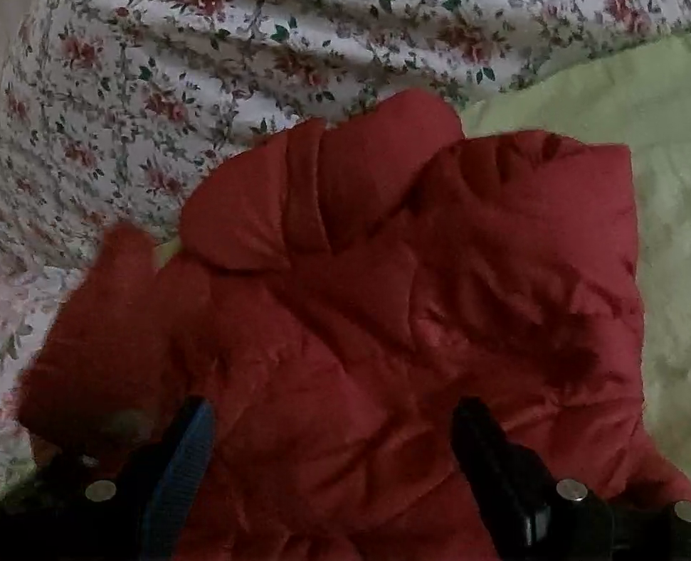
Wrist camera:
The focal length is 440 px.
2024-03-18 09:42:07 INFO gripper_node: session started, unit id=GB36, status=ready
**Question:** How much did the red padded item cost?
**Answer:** The photo doesn't show a price, so I can't tell.

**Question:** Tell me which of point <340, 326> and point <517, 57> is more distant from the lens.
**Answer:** point <517, 57>

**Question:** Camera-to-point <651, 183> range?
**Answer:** 21.9 centimetres

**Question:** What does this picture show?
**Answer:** A crumpled, padded red garment lies on pale green fabric beside a white cloth with a floral print, with dark gripper fingers at the bottom of the view.

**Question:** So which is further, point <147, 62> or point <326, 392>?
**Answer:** point <147, 62>

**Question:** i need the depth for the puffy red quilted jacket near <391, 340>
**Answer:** 22.5 centimetres

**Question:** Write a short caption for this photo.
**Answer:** A gripper reaches toward a puffy red garment on a bed-like surface.

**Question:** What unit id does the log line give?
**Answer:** The unit id in the log line is GB36.

